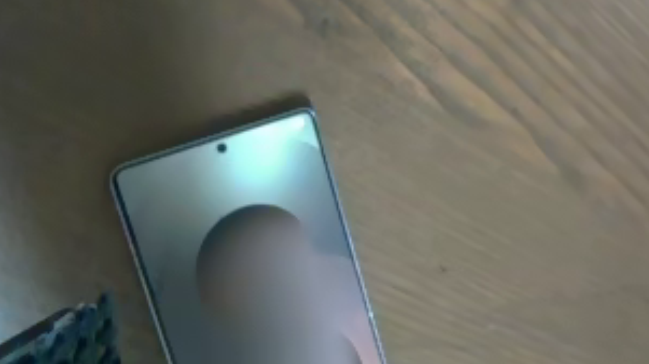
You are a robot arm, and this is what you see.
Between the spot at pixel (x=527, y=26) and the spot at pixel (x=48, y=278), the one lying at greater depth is the spot at pixel (x=527, y=26).
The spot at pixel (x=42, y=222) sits 9.8 inches from the camera.
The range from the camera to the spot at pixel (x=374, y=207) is 12.0 inches.
